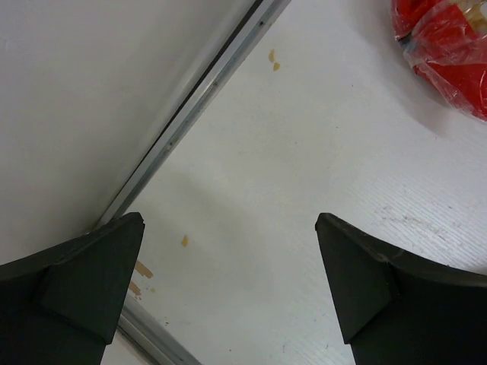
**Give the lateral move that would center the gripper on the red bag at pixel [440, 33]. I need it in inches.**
I'd say 5.7 inches to the right.

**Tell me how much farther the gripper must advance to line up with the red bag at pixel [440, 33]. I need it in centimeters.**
Around 13.4 centimeters forward.

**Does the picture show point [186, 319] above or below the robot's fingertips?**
In the picture, point [186, 319] is below the robot's fingertips.

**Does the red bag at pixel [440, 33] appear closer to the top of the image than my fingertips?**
Yes.

